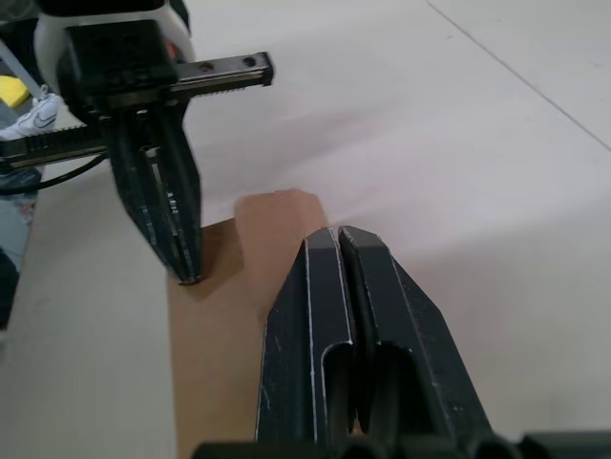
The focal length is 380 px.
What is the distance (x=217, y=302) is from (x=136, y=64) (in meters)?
0.092

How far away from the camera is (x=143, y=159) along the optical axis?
143 mm

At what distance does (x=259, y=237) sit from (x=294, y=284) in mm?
51

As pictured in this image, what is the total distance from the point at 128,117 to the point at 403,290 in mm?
128

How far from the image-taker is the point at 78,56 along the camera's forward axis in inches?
5.15

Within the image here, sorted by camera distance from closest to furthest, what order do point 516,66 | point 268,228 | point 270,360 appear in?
point 270,360 → point 268,228 → point 516,66

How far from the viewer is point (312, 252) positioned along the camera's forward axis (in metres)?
0.076

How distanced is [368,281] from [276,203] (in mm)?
67

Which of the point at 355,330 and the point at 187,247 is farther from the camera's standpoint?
the point at 187,247

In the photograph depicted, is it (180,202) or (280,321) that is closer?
(280,321)

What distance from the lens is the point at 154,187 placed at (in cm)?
14.1

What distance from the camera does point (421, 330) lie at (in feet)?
0.206

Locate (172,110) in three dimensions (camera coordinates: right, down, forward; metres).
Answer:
(-0.053, -0.049, 0.153)

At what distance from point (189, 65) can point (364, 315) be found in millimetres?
135

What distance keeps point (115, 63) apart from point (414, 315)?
0.135 m

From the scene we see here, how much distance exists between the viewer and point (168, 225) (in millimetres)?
137

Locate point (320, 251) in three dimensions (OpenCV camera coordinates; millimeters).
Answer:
(4, 5, 77)

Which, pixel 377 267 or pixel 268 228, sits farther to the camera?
pixel 268 228

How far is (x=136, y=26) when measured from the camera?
0.461 ft

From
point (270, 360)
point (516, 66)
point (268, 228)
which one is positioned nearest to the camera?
point (270, 360)

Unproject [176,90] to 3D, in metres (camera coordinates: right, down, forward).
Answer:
(-0.050, -0.055, 0.148)

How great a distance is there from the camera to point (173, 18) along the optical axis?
6.22 inches

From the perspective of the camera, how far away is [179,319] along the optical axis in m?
0.130
